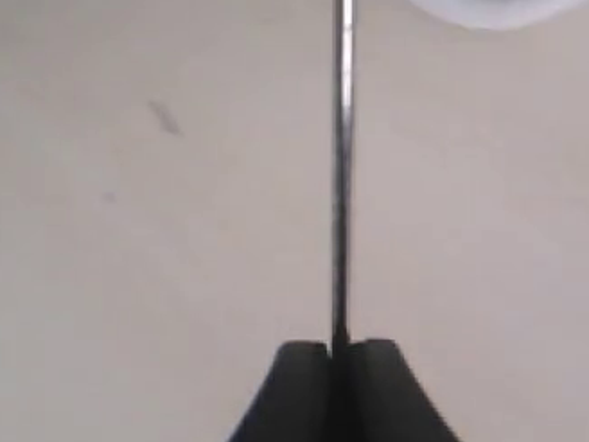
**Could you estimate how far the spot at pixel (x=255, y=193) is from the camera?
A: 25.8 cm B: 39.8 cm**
A

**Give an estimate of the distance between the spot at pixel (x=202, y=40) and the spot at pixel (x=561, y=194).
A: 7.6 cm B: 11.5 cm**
B

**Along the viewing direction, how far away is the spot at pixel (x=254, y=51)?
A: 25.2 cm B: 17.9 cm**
A

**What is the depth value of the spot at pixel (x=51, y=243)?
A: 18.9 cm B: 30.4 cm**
B

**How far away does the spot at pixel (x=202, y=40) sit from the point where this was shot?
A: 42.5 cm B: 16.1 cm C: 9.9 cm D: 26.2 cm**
D

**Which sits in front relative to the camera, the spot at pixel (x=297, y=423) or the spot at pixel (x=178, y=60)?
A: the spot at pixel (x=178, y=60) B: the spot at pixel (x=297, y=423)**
B

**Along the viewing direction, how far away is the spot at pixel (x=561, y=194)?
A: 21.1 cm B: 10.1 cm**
A

